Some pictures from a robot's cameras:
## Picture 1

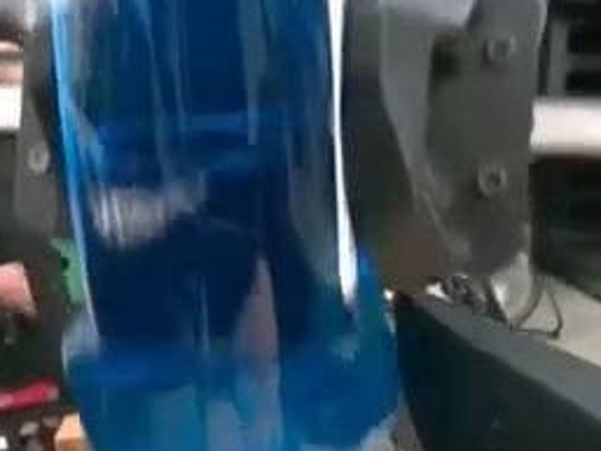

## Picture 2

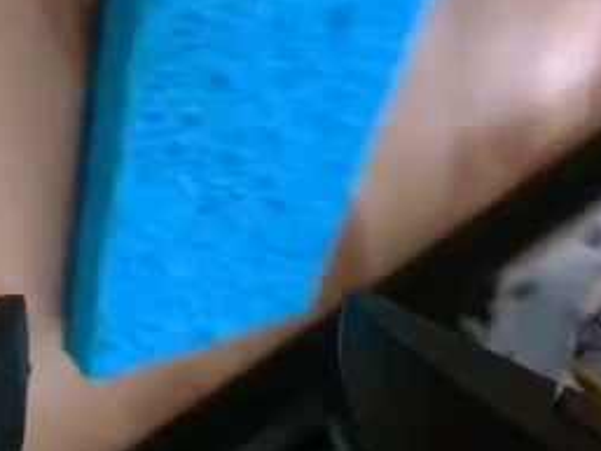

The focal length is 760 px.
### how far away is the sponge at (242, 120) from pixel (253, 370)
roughly 11.6 cm

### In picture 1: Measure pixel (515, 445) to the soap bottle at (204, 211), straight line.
roughly 4.1 cm

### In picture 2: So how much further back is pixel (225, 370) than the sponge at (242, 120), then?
roughly 8.6 cm

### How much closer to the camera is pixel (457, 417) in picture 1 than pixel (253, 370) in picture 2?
14.0 cm

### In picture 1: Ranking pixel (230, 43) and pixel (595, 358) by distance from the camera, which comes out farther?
pixel (595, 358)

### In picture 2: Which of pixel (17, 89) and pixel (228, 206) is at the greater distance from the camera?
pixel (228, 206)

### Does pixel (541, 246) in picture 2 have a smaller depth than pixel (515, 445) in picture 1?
no

